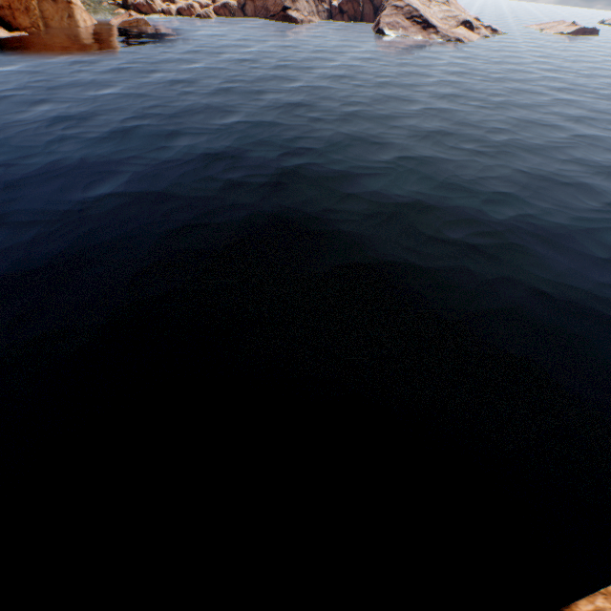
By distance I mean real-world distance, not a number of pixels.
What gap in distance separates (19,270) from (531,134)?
2226 inches

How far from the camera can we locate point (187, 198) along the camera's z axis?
25141 mm

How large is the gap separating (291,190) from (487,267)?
1684 centimetres

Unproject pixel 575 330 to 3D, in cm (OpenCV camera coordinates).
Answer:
(1584, 149, 1794)

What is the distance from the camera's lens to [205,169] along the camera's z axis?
28.7m

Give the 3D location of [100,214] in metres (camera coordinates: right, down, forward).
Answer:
(-15.35, -6.84, 22.91)

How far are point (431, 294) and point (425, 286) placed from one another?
70 centimetres

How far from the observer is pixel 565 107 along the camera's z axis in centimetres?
5097

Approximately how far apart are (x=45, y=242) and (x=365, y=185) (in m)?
25.3

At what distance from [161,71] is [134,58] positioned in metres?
10.2

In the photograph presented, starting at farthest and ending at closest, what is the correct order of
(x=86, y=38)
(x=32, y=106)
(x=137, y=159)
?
(x=86, y=38) → (x=32, y=106) → (x=137, y=159)

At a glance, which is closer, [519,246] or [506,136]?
[519,246]

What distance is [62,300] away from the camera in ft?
56.4

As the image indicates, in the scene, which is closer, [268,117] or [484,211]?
[484,211]

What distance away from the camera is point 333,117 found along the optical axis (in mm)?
40594

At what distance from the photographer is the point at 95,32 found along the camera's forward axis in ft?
230

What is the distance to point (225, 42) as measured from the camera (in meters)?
71.9

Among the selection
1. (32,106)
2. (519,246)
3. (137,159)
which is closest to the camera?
(519,246)

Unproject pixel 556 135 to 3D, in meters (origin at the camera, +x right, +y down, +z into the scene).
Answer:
(33.84, -23.01, 41.25)

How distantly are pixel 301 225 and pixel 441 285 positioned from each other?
432 inches

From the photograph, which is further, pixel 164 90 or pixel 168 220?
pixel 164 90

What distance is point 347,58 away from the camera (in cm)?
6750

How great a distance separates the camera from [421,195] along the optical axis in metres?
27.8
